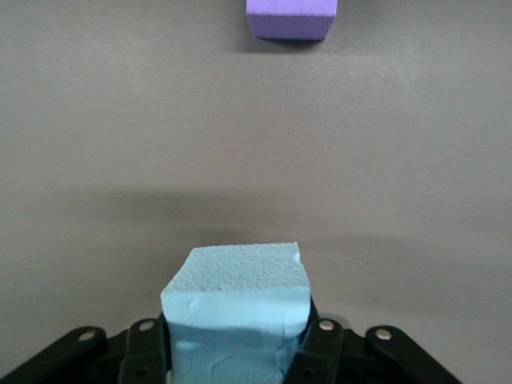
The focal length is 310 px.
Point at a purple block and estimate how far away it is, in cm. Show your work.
Pixel: (274, 19)
Endpoints: (248, 20), (334, 20)
Apparent size = 334 - 248 = 86 px
Physical size ≈ 6.2 cm
Distance from the camera = focal length · physical size / apparent size = 310 · 6.2 / 86 = 22.3 cm
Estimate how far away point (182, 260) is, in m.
0.32
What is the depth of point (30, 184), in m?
0.31
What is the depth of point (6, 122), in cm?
30.1
